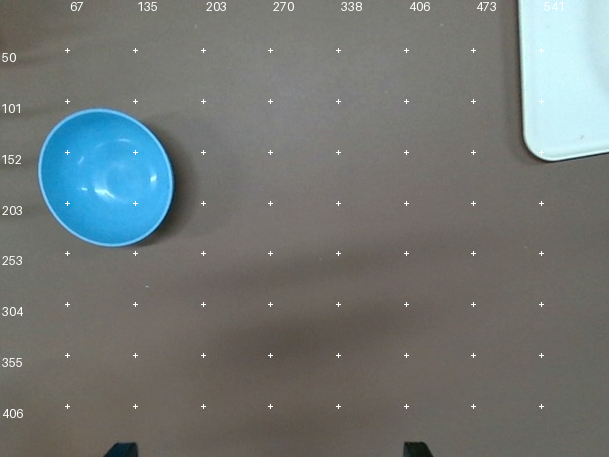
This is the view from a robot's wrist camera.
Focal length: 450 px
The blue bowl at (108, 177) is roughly 136 mm across.
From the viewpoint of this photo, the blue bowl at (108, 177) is 485 mm away.
